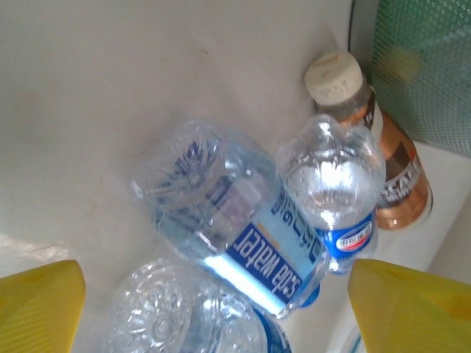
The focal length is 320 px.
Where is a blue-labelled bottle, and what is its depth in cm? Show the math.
Location: (212, 191)
Endpoints: (197, 263), (281, 179)
Apparent size = sqrt((281 - 197)^2 + (263 - 179)^2) = 119 px
Physical size ≈ 4.9 cm
Depth = focal length * physical size / apparent size = 320 * 4.9 / 119 = 13.2 cm
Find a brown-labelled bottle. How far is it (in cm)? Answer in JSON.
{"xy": [337, 86], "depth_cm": 18.9}
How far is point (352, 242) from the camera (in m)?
0.20
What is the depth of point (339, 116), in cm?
19.9
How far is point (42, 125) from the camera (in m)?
0.12
